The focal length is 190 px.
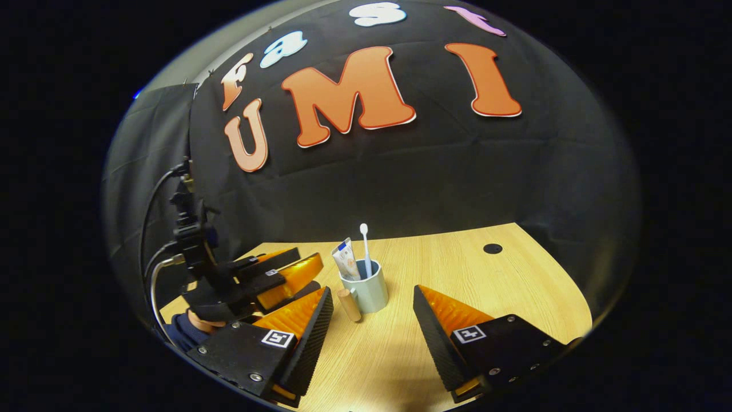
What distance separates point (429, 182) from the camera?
0.49 metres

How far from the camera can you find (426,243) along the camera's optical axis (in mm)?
523

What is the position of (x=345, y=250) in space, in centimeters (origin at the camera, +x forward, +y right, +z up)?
(28.2, -3.4, -7.0)

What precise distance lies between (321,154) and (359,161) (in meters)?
0.12

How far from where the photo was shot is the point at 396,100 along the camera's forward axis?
0.39m

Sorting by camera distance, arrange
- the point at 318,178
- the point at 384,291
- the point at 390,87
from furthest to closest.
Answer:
the point at 318,178, the point at 390,87, the point at 384,291

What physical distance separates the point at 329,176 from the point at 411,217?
0.975 feet

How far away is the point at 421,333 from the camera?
21.6 cm

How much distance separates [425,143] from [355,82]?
0.920 feet

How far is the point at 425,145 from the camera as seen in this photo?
1.436ft

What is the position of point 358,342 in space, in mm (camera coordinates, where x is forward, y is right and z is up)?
(223, -14, -237)

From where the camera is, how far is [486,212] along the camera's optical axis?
0.48 meters

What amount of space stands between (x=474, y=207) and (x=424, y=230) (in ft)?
0.60

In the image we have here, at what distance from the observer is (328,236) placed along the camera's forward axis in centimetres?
69.0

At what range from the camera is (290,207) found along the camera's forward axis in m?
0.67

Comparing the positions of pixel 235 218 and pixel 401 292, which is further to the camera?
pixel 235 218

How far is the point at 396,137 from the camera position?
44.8 centimetres

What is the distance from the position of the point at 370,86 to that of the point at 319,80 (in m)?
0.16

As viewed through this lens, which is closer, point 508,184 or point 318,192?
point 508,184

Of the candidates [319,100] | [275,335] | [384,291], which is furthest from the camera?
[319,100]

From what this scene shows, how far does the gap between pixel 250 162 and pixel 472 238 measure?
0.86 m

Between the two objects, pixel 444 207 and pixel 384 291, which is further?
pixel 444 207

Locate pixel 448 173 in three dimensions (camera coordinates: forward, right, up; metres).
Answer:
(0.457, 0.223, 0.120)
